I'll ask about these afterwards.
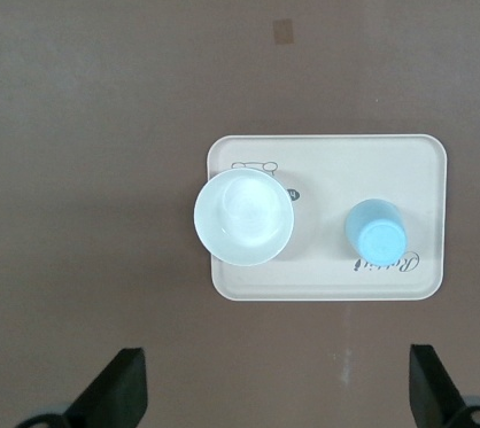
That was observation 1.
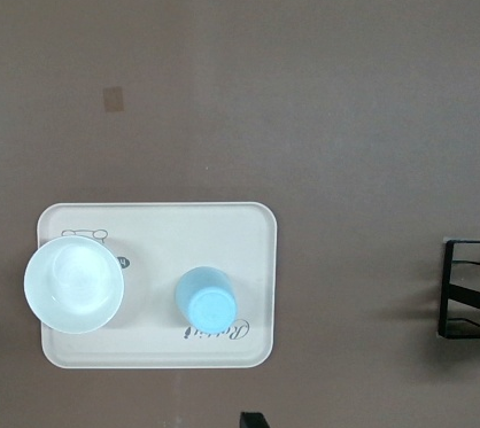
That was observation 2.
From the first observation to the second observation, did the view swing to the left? no
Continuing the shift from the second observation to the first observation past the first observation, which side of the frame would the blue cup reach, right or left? right
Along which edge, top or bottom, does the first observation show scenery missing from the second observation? bottom
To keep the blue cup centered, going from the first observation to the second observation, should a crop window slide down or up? down
